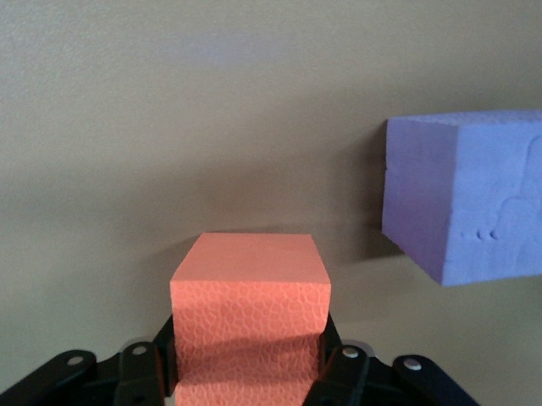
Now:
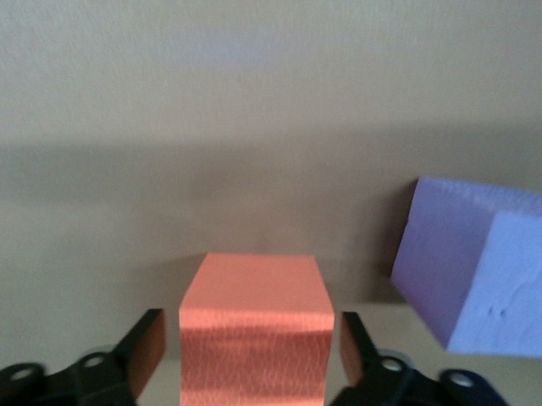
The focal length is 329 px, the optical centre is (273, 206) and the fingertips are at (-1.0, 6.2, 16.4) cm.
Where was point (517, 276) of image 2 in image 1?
[499, 190]
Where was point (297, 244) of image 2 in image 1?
[285, 215]
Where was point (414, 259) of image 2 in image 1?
[398, 203]
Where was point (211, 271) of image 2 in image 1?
[204, 248]
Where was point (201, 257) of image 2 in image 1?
[196, 238]
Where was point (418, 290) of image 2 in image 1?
[407, 232]
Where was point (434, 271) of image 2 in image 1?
[417, 207]
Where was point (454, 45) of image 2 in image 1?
out of view
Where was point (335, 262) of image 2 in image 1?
[322, 225]
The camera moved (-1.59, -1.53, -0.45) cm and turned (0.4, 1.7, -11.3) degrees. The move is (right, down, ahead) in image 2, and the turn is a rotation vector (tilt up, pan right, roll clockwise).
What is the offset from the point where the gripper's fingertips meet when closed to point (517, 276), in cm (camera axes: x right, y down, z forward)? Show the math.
Same point in image 1: (499, 190)
Lens distortion: small
Corrected for the turn = (499, 190) rotated by (-0.4, -1.7, 11.3) degrees = (484, 235)
Disparity in y = 235 - 276 = -41 px
Pixels from centre = 235 - 206 = 29 px
Depth = (focal length * move down - pixels from centre * move ahead) / disparity = (329 * (-1.53) - 29 * (-0.45)) / (-41) = (-503.37 - (-13.05)) / (-41) = -490.32 / (-41) = 12.0 cm
Right of the camera = (x - centre x) * depth / focal length = (517 - 273) * 12.0 / 329 = 8.9 cm
Down from the camera = (y - centre y) * depth / focal length = (276 - 206) * 12.0 / 329 = 2.6 cm
Offset = (right, down, depth) - fingertips = (8.9, 2.6, 12.0) - (-1.0, 6.2, 16.4) = (9.9, -3.6, -4.4) cm
Between the fingers? no
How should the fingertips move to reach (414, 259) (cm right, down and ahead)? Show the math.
Same point in image 1: (398, 203)
Lens distortion: small
Corrected for the turn = (398, 203) rotated by (-0.4, -1.7, 11.3) degrees = (385, 229)
Disparity in y = 229 - 259 = -30 px
Pixels from centre = 229 - 206 = 23 px
Depth = (focal length * move down - pixels from centre * move ahead) / disparity = (329 * (-1.53) - 23 * (-0.45)) / (-30) = (-503.37 - (-10.35)) / (-30) = -493.02 / (-30) = 16.4 cm
Right of the camera = (x - centre x) * depth / focal length = (414 - 273) * 16.4 / 329 = 7.0 cm
Down from the camera = (y - centre y) * depth / focal length = (259 - 206) * 16.4 / 329 = 2.6 cm
Offset = (right, down, depth) - fingertips = (7.0, 2.6, 16.4) - (-1.0, 6.2, 16.4) = (8.0, -3.6, 0.0) cm
Between the fingers? no
